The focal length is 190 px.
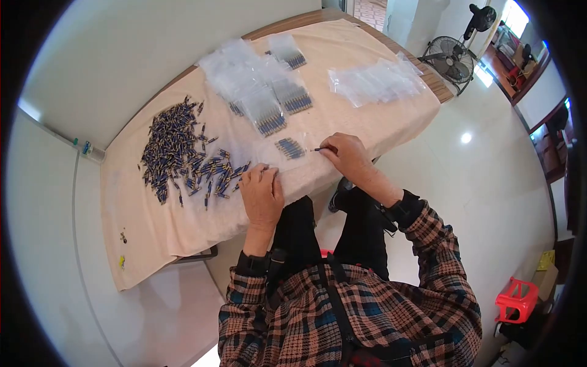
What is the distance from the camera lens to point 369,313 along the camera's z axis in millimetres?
212

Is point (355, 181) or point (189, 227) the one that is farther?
point (189, 227)

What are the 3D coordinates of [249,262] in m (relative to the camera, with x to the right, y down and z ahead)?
(-0.087, 0.147, 0.341)

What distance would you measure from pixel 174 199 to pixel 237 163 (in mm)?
204

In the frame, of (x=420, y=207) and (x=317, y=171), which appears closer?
(x=420, y=207)

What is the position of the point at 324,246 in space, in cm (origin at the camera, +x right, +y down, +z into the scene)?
(18.1, 35.0, 105.7)

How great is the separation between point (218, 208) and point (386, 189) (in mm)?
354

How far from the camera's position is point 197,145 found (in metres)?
0.457

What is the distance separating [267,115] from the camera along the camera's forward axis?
42.9 cm

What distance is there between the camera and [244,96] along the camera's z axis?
0.411m

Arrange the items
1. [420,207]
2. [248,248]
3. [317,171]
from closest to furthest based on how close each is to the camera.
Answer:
[420,207]
[248,248]
[317,171]

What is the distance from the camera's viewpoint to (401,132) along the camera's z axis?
403 mm

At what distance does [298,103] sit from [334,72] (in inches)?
5.44

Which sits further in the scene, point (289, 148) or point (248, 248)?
point (289, 148)

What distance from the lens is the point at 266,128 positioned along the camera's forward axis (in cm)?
42.7

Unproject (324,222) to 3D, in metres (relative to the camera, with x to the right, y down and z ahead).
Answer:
(0.188, 0.222, 1.143)

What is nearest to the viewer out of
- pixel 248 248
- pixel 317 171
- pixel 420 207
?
pixel 420 207

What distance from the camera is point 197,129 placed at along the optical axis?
0.473 metres

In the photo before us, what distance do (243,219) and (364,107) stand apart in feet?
1.254

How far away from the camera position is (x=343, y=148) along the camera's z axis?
0.325 meters

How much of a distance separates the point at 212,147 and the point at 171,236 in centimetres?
25.5

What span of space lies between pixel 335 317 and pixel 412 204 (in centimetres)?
23.8

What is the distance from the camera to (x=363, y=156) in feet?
1.059
